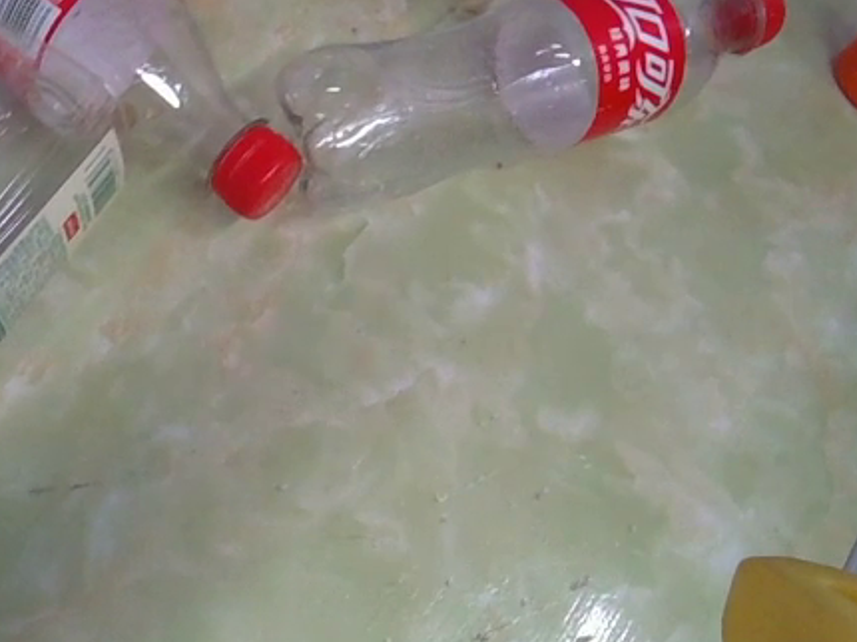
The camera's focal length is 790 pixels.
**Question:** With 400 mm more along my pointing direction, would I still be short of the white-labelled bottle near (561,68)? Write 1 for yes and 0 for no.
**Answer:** 0

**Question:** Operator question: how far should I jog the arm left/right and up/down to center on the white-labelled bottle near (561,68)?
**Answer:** Right by 81 mm, up by 8 mm.

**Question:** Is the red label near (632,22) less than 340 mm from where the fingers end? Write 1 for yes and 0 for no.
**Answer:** 1

